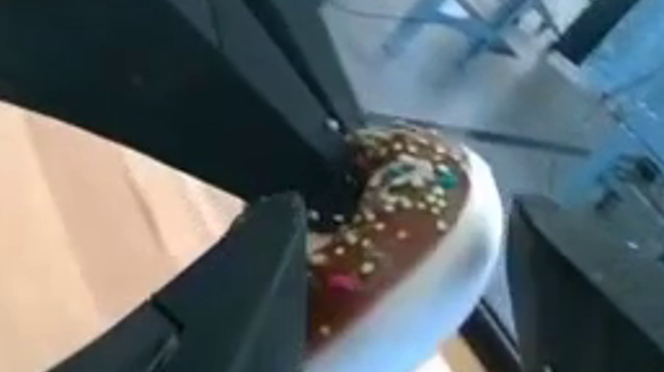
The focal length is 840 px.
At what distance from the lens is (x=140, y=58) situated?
0.392 ft

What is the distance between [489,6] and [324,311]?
3.798 m

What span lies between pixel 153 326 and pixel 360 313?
0.046 metres

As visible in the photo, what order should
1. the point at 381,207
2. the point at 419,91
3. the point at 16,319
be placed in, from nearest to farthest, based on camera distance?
1. the point at 381,207
2. the point at 16,319
3. the point at 419,91

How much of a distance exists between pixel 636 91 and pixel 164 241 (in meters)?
3.398

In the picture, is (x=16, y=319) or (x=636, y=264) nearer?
(x=636, y=264)

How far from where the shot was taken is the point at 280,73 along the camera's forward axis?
12.6cm

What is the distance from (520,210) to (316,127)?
0.040 meters

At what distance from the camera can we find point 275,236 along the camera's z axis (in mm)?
92

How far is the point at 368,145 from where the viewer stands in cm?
13.6

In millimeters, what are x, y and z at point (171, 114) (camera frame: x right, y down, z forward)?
(-24, -11, 126)

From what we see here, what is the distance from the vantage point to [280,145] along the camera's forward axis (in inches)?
5.04

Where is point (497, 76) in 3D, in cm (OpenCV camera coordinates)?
(76.2, -51.4, 386.4)

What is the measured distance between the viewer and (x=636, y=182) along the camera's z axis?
337.6 cm

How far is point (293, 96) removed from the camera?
0.415 feet

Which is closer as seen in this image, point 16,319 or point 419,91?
point 16,319

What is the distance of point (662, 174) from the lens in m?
3.314

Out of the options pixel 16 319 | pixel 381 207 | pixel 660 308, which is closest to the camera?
pixel 660 308

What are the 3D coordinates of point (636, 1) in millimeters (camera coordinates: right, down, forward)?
(1332, -812, 3627)

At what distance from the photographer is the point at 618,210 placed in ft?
11.125

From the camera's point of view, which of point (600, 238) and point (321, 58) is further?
point (321, 58)

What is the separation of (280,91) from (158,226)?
0.301 meters

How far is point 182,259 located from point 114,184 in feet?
0.164
